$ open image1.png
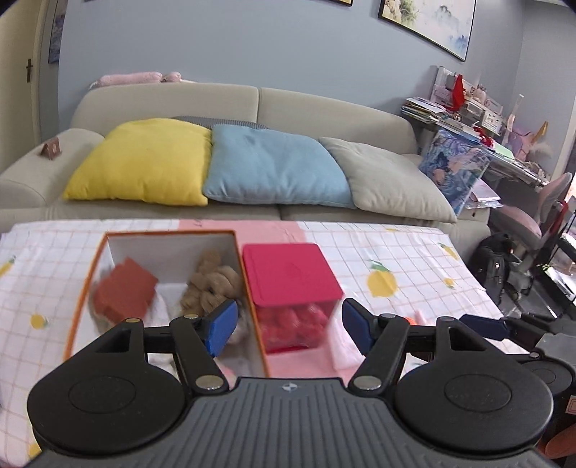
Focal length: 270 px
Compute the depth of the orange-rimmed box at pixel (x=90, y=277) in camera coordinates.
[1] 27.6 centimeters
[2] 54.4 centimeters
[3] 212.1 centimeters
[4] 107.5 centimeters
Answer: [1] 27.6 centimeters
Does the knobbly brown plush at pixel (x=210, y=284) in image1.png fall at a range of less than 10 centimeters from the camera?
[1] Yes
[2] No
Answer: [2] No
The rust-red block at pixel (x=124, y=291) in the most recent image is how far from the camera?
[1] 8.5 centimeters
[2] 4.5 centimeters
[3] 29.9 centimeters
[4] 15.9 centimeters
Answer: [3] 29.9 centimeters
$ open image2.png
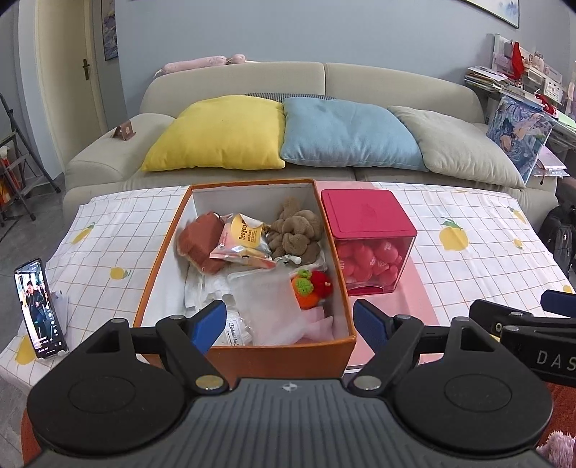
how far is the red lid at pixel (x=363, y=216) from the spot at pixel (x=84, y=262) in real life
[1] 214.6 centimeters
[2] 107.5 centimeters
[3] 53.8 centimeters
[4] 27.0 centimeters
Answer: [3] 53.8 centimeters
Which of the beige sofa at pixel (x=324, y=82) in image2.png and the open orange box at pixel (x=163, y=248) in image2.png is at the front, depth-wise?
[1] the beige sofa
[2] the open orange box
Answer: [2] the open orange box
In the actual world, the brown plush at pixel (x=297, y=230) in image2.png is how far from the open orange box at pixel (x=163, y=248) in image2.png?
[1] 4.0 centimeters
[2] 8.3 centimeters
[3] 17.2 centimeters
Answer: [3] 17.2 centimeters
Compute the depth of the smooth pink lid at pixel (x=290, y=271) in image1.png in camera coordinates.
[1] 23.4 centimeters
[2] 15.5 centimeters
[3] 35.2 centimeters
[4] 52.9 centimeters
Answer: [3] 35.2 centimeters
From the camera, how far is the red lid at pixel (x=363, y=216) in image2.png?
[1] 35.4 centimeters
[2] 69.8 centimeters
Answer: [1] 35.4 centimeters
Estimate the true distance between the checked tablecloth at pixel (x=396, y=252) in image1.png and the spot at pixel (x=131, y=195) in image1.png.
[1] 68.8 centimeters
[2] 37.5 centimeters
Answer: [1] 68.8 centimeters
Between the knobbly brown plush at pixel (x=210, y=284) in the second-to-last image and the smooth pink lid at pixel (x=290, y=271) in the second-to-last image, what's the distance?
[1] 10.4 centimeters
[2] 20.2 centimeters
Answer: [1] 10.4 centimeters
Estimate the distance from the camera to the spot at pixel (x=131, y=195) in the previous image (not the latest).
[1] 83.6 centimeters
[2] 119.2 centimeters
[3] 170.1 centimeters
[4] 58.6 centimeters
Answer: [4] 58.6 centimeters
